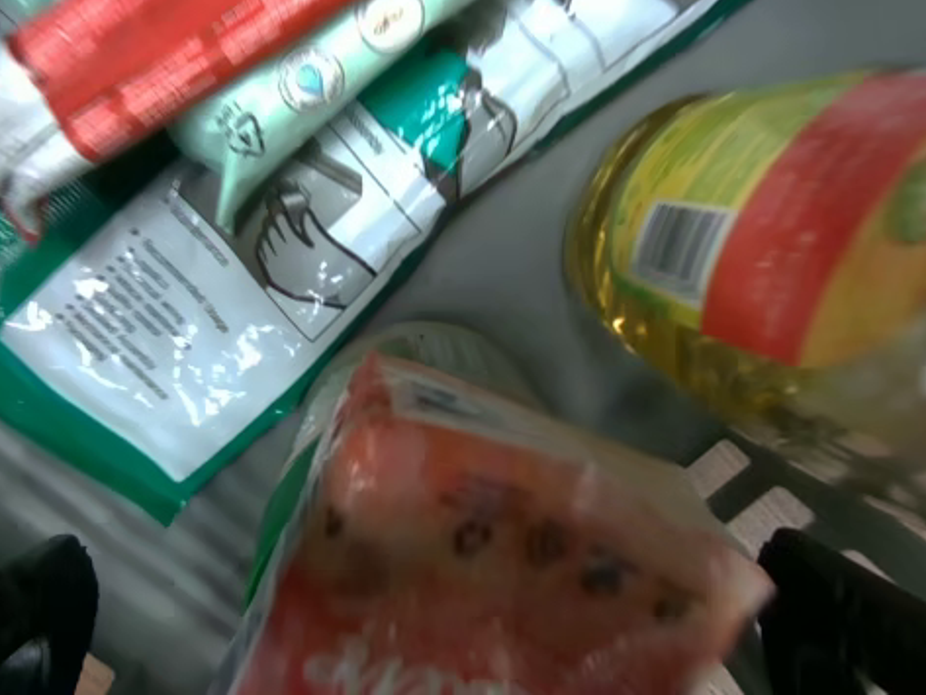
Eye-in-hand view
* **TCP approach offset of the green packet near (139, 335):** 2.9 inches
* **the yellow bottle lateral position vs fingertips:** Right: 2.0 inches
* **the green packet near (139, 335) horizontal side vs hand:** Left
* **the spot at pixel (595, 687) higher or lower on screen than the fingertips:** Lower
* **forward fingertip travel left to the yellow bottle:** 0.3 inches
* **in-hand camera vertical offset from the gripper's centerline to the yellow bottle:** Up: 1.9 inches
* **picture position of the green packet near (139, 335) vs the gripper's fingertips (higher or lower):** Higher
